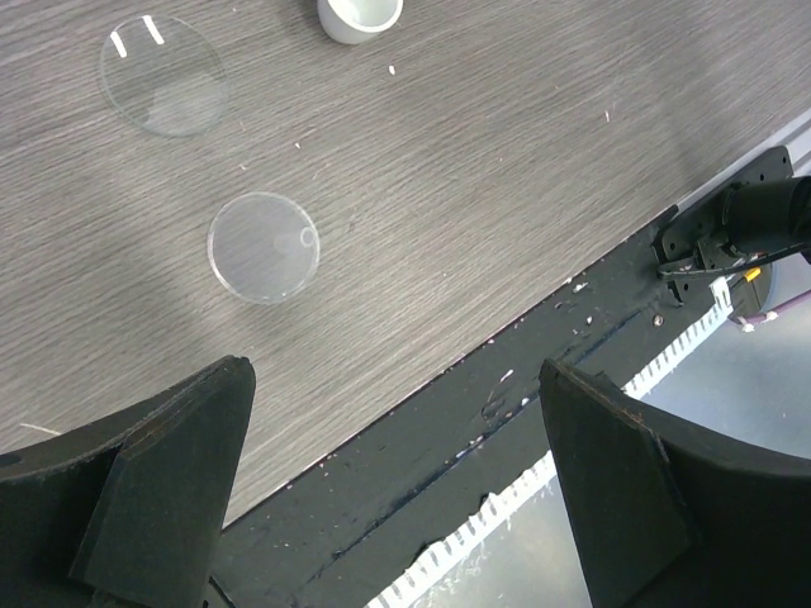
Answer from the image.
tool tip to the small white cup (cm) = 20.4
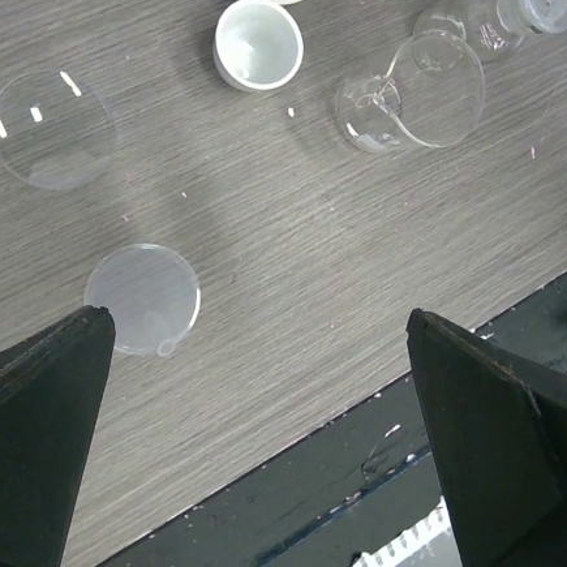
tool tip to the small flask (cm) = 21.7
